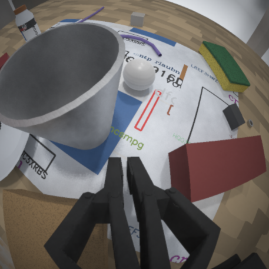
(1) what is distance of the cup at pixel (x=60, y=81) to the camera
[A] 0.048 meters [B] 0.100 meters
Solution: [B]
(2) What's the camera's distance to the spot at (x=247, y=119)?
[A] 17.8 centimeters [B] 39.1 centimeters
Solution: [A]
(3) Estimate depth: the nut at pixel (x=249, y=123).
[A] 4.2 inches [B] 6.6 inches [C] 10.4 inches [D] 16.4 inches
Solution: [B]
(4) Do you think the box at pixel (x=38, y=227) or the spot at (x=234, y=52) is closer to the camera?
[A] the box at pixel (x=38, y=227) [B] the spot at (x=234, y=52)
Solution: [A]
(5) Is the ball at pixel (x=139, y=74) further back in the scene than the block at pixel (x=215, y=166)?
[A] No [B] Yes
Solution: [B]
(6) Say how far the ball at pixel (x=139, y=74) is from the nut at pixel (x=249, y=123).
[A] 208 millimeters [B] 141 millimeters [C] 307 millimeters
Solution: [A]
